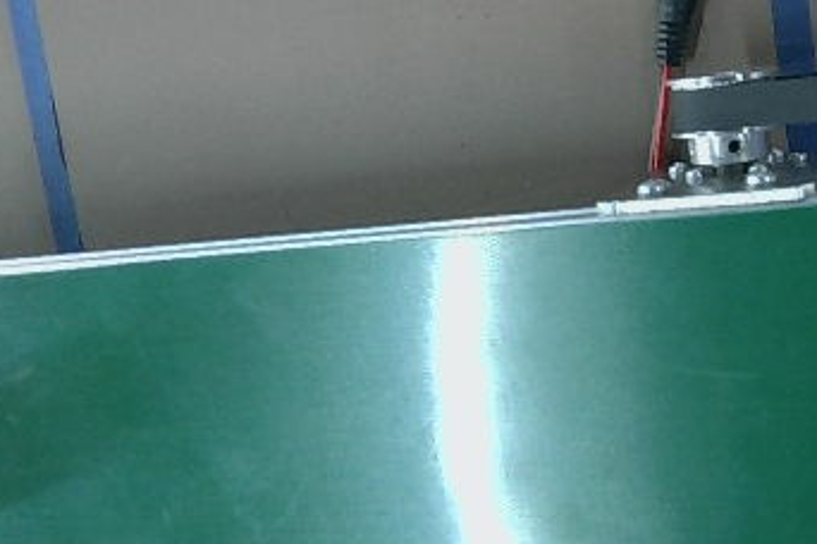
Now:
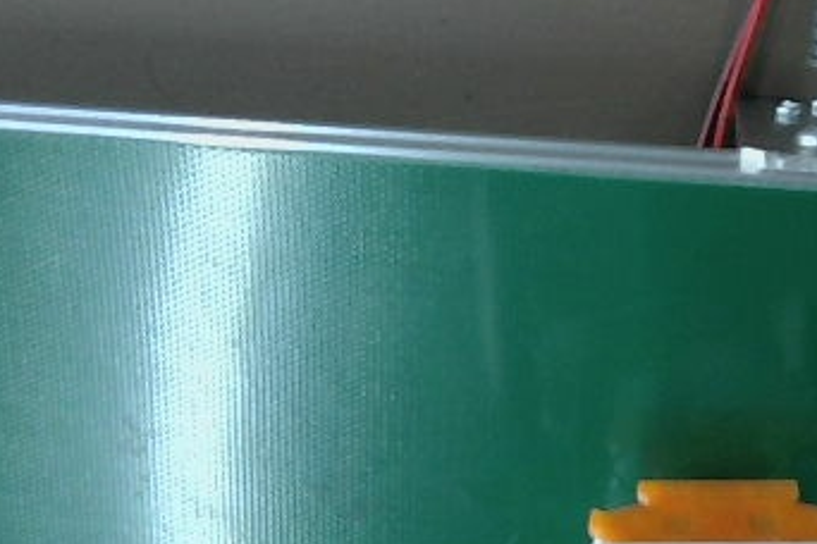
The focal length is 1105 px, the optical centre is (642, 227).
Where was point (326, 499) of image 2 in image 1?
[384, 468]
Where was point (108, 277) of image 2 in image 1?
[241, 340]
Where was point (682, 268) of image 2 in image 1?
[568, 286]
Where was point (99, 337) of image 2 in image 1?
[241, 378]
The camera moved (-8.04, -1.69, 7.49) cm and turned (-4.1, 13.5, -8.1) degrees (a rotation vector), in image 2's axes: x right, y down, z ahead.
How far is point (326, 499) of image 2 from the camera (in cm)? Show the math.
Match in image 1: (384, 468)
Lens distortion: small
Without the rotation = (384, 468) rotated by (4.1, -13.5, 8.1) degrees = (64, 343)
Shift in x = 64 - 326 = -262 px
Pixels from centre = 64 - 642 = -578 px
Depth = (focal length * move right - pixels from centre * move ahead) / shift = (1105 * (-8.04) - (-578) * 7.49) / (-262) = (-8884.2 - (-4329.22)) / (-262) = -4554.98 / (-262) = 17.4 cm
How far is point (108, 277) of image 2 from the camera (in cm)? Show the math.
Match in image 1: (241, 340)
Lens distortion: small
Without the rotation = (241, 340) rotated by (4.1, -13.5, 8.1) degrees = (-93, 185)
Shift in x = -93 - 108 = -201 px
Pixels from centre = -93 - 642 = -735 px
Depth = (focal length * move right - pixels from centre * move ahead) / shift = (1105 * (-8.04) - (-735) * 7.49) / (-201) = (-8884.2 - (-5505.15)) / (-201) = -3379.05 / (-201) = 16.8 cm
